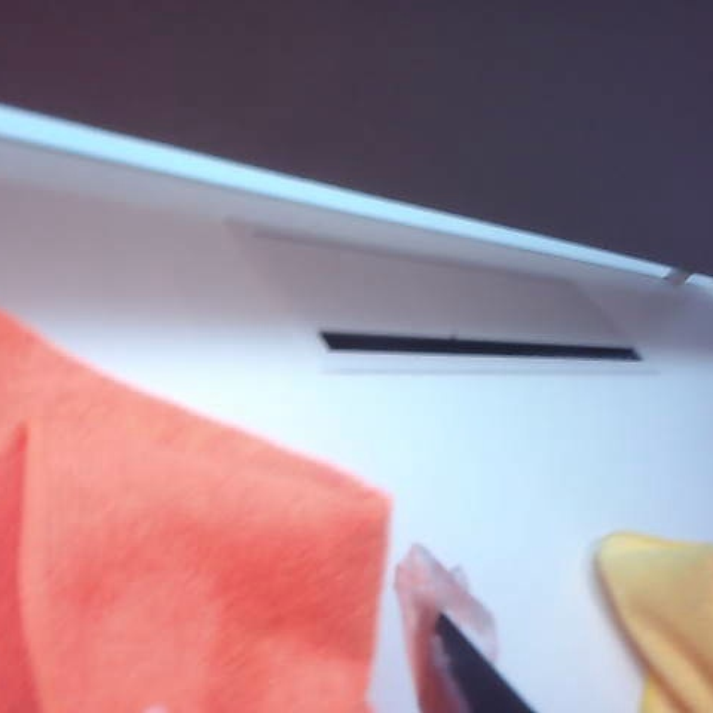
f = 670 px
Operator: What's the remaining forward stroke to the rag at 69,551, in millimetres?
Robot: 67 mm
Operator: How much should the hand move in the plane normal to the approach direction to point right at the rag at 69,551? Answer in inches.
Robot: left: 1.6 in / down: 2.1 in
